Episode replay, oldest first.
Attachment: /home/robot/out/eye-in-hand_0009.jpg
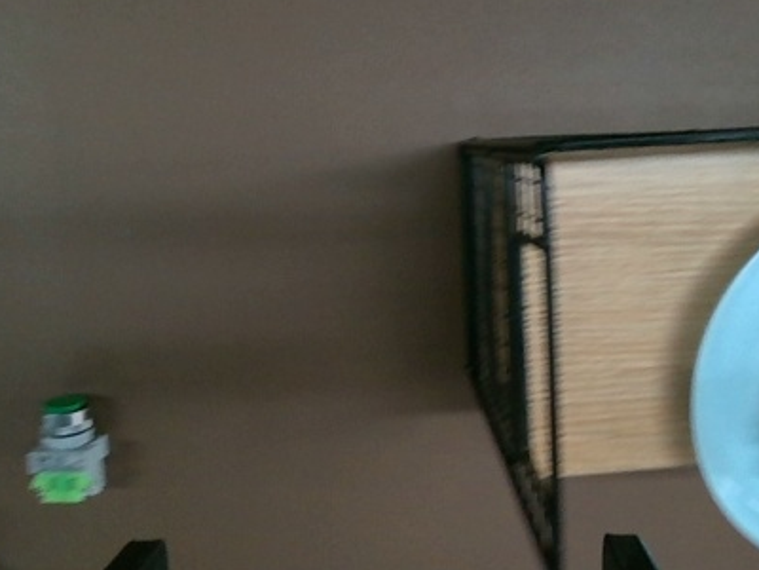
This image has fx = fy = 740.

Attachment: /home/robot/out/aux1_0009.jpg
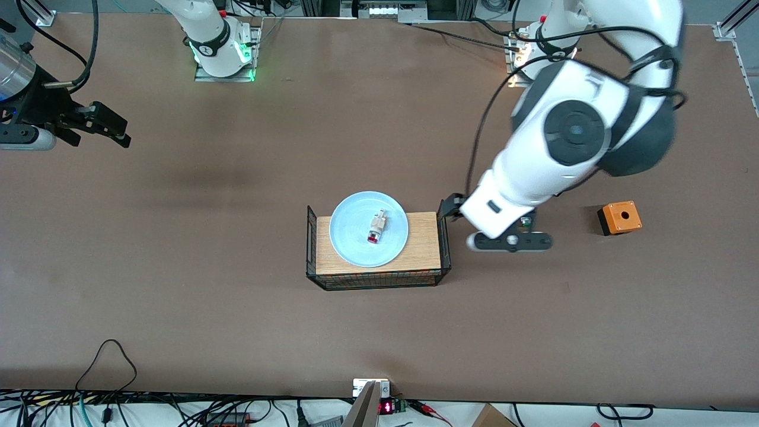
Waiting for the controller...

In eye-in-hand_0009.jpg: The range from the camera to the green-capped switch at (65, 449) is 469 millimetres.
